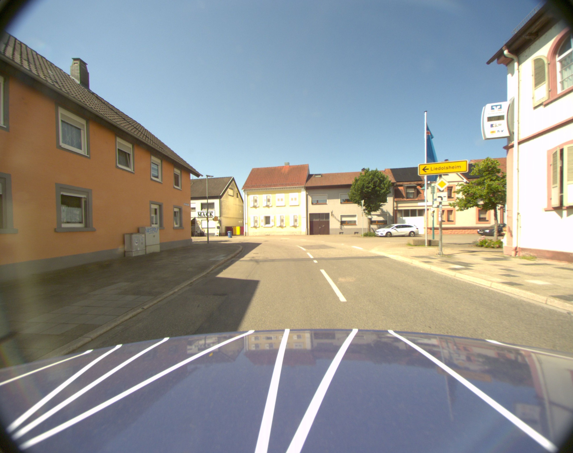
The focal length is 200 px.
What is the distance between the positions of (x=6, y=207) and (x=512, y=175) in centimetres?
1721

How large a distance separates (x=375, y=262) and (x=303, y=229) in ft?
68.0

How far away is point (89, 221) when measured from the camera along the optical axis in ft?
25.9

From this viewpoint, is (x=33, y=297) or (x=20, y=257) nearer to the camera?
(x=33, y=297)

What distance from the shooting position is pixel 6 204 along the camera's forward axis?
556 centimetres

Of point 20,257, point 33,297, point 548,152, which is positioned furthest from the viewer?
point 548,152

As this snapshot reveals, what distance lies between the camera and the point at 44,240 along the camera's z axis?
21.1 ft

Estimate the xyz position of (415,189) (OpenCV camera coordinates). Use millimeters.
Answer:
(17096, -5187, 26901)

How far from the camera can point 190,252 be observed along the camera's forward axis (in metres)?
12.4

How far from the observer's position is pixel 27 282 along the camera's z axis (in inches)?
228

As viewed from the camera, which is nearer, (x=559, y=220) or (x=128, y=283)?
(x=128, y=283)

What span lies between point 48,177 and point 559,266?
16.9 meters

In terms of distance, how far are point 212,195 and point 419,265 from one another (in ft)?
99.8

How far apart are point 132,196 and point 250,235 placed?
70.3ft

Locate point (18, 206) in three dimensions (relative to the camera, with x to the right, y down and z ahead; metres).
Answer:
(-7.78, -0.65, 5.81)

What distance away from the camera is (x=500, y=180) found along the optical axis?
11861 millimetres

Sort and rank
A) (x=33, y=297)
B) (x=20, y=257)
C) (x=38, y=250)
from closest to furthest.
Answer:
(x=33, y=297) < (x=20, y=257) < (x=38, y=250)

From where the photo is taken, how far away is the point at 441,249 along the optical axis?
11610 millimetres

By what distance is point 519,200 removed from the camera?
790 cm

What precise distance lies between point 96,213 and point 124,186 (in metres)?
2.00

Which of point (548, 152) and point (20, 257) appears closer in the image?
point (20, 257)

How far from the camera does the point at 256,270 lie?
7753 mm

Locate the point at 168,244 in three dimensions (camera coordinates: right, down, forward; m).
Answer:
(-7.77, 1.02, 13.10)
